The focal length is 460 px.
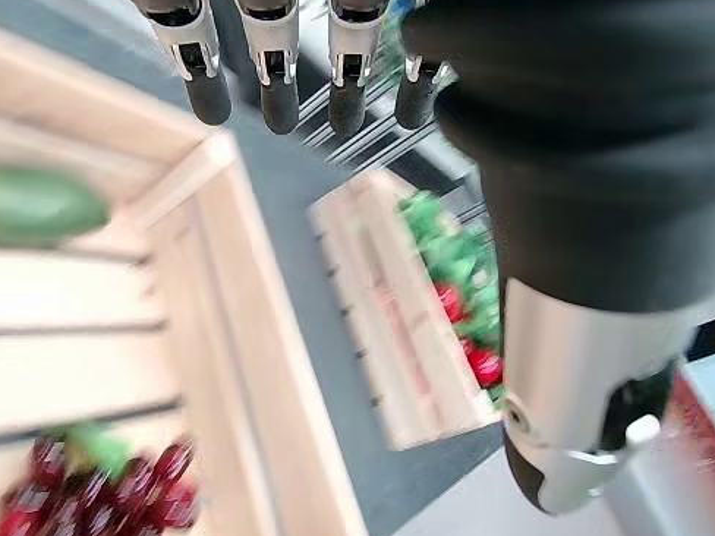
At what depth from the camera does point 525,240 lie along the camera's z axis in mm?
72

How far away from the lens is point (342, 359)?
0.559 m

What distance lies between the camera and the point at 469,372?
0.533 m

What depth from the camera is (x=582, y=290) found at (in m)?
0.072

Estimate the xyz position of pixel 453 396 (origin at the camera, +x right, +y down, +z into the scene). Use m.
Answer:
(0.106, 0.143, 0.519)

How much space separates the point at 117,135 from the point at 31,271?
11.1cm

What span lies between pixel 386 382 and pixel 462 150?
524 mm

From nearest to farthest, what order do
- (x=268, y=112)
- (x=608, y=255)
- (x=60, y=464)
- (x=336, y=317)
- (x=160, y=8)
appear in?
(x=608, y=255), (x=160, y=8), (x=268, y=112), (x=60, y=464), (x=336, y=317)

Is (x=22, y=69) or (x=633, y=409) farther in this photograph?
(x=22, y=69)

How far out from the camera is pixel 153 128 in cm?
32.7

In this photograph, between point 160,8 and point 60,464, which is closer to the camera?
point 160,8

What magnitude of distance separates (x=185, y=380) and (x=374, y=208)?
35.3 cm

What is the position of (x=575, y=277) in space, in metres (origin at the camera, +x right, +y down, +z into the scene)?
(0.032, 0.001, 0.071)

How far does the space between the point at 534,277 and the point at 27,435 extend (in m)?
0.310

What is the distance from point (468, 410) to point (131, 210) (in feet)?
1.292

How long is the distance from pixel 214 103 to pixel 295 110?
1.21 inches

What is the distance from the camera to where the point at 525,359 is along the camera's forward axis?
89 millimetres

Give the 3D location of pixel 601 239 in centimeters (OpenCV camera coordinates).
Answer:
(3.3, -0.4, 6.5)

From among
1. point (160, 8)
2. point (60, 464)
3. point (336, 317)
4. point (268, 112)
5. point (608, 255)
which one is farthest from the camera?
point (336, 317)

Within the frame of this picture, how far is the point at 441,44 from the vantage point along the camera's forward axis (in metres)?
0.061

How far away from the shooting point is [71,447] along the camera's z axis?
0.260 metres

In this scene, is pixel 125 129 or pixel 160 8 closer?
pixel 160 8

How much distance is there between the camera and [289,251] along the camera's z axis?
23.02 inches
